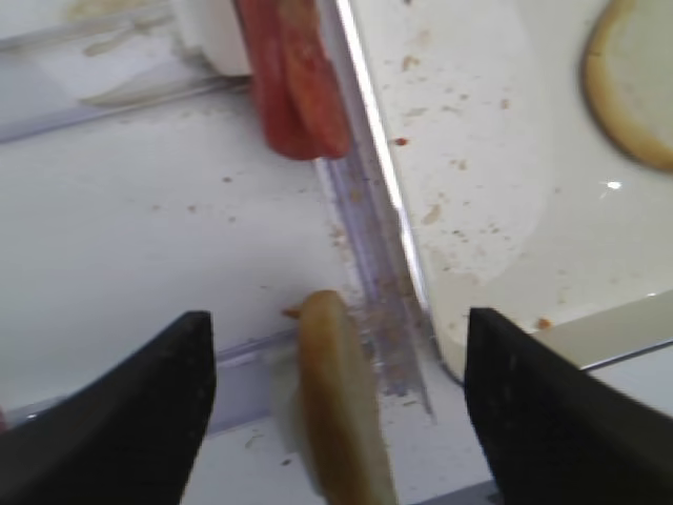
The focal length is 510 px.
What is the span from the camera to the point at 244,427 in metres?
0.23

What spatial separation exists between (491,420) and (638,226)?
0.17 m

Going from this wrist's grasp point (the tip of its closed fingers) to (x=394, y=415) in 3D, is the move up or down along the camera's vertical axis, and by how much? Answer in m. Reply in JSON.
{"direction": "down", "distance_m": 0.057}

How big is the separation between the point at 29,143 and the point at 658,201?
0.856ft

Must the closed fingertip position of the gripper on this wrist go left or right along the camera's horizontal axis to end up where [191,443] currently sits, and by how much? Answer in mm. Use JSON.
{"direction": "left", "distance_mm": 30}

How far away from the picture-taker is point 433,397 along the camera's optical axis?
0.778 feet

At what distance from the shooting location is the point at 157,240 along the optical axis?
20.7 centimetres

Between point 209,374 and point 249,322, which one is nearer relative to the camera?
point 209,374

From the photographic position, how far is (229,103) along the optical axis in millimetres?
201

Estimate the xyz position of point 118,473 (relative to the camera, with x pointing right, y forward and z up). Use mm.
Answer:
(-30, 71, -34)

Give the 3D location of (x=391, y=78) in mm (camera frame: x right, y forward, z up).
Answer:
(22, 206, 60)

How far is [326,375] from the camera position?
0.14 m

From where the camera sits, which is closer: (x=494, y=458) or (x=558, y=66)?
(x=494, y=458)

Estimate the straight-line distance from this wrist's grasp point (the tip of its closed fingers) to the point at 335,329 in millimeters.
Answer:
35

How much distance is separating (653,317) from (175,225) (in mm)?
210

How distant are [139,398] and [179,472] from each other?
2.7 centimetres

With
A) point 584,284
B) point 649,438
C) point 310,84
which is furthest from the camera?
point 584,284

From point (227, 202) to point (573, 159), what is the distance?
5.81 inches

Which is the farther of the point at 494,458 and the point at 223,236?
the point at 223,236

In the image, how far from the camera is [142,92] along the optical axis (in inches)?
7.69

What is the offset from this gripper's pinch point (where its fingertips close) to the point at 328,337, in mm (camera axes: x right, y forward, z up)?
(-4, 31, -4)

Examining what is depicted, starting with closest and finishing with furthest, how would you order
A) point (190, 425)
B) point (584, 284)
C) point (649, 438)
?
point (649, 438) → point (190, 425) → point (584, 284)

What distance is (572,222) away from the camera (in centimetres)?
22.8

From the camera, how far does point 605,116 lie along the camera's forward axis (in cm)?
21.8

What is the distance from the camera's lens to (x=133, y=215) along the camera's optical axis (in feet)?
0.67

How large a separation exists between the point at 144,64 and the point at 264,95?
0.07m

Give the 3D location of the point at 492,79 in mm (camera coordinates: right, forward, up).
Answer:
(63, 212, 61)
